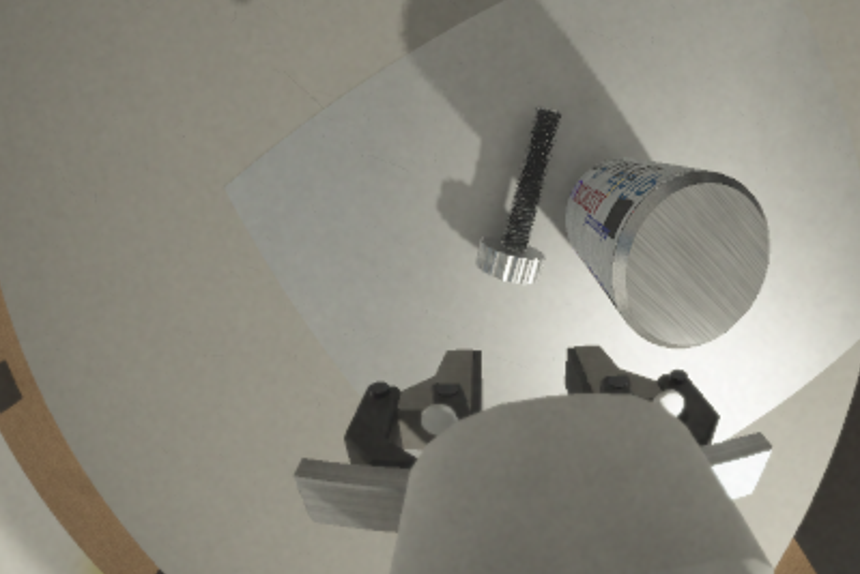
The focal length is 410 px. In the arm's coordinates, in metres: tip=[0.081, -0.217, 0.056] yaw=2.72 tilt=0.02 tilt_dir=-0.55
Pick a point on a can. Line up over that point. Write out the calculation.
Can: at (669, 248)
Where the gripper would land: (507, 249)
Gap right in the picture ≈ 0.057 m
Gap up in the picture ≈ 0.021 m
Picture right, in the arm's axes = (cos(yaw), sin(yaw)) = (cos(2.72), sin(2.72)) = (-0.912, 0.409)
Picture up, in the arm's axes = (-sin(yaw), cos(yaw)) = (-0.409, -0.912)
Move = gap right × picture right + gap up × picture up = 0.057 × (-0.912, 0.409) + 0.021 × (-0.409, -0.912) = (-0.061, 0.004) m
Goal = tip + move = (0.081, -0.217) + (-0.061, 0.004) = (0.020, -0.213) m
Distance to move = √((-0.061)² + 0.004²) = 0.061 m
Lined up before the move (within 0.02 m)? 0.061 ≥ 0.02, so no
